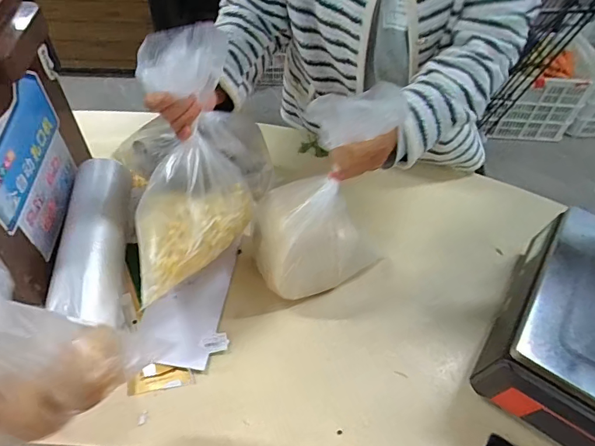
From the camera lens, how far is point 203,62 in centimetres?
56.8

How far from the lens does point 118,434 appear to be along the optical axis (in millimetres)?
570

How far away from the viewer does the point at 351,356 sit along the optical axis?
25.64 inches

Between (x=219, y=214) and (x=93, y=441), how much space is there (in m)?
0.34

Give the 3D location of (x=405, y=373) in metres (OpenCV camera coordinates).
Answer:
(0.161, 0.225, 0.645)

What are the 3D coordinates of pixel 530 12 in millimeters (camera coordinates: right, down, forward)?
(345, -311, 639)

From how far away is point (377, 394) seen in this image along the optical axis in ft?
2.05

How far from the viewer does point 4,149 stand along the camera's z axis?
22.44 inches

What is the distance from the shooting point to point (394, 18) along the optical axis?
657 mm

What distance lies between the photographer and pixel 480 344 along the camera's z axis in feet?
2.19

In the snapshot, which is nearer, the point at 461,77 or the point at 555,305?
the point at 555,305

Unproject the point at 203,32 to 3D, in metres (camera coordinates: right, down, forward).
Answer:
(-0.119, -0.241, 0.547)

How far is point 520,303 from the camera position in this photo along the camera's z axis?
23.70 inches

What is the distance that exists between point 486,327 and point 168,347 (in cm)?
49.3

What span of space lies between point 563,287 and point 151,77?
2.021ft

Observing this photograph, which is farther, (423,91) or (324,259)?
(324,259)

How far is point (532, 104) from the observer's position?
205.8 centimetres

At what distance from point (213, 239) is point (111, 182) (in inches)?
9.99

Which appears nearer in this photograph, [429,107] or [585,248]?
[429,107]

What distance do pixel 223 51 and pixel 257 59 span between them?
0.14 metres

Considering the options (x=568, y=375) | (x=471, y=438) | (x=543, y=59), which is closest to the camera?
(x=568, y=375)

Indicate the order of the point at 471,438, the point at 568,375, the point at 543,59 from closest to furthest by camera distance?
the point at 568,375 < the point at 471,438 < the point at 543,59

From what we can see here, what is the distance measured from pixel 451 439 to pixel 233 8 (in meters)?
0.75
